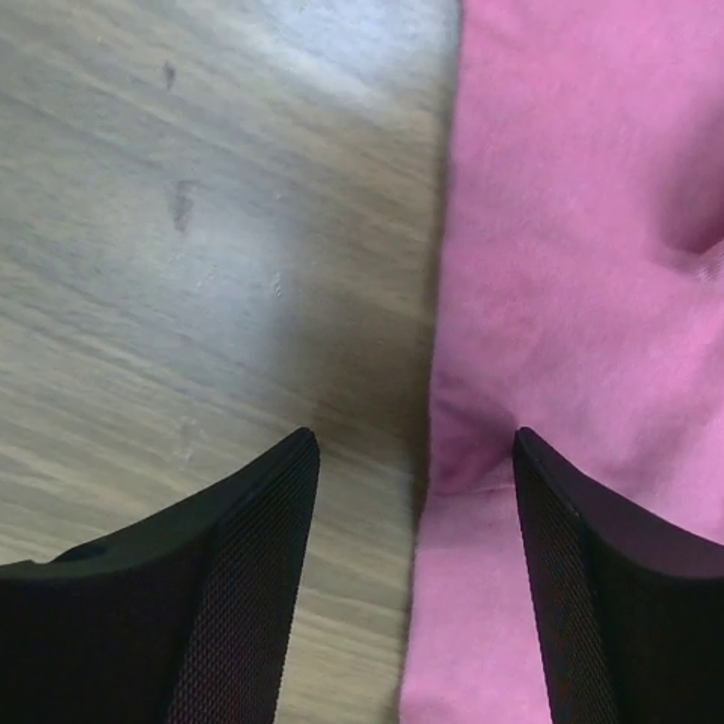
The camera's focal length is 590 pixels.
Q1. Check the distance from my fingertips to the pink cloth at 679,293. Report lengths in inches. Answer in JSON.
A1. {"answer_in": 2.9}

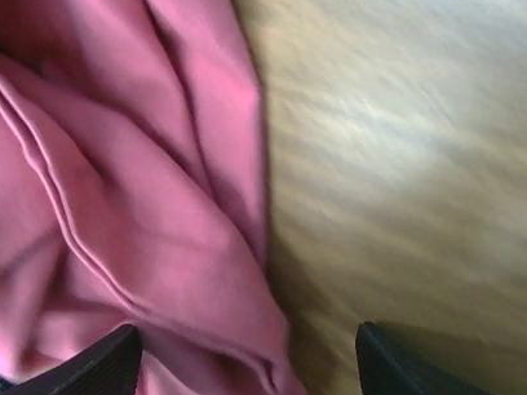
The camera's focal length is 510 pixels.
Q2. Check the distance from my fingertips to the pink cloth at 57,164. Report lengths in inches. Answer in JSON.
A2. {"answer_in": 2.8}

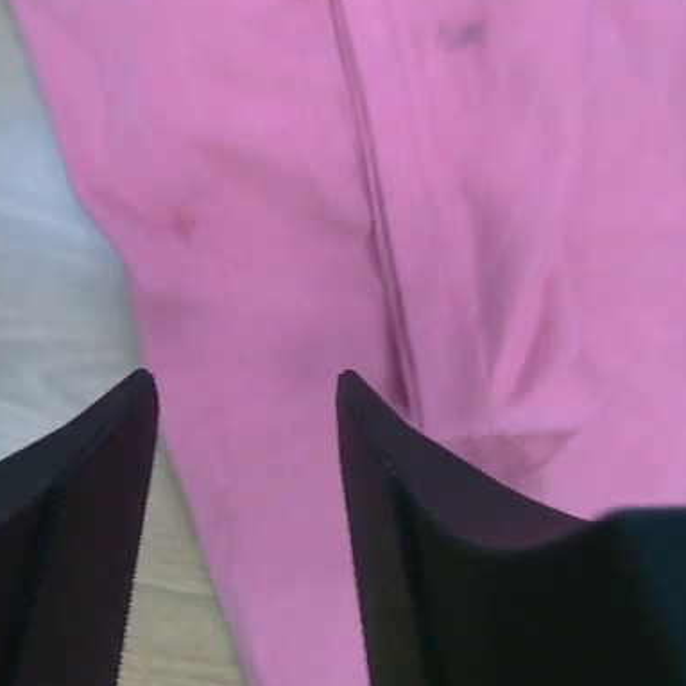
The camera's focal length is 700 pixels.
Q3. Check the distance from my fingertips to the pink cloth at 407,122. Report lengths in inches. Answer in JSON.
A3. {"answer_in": 4.9}

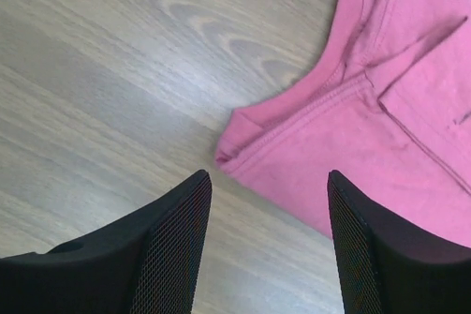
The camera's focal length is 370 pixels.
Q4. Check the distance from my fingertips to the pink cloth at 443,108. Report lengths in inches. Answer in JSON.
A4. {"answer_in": 7.5}

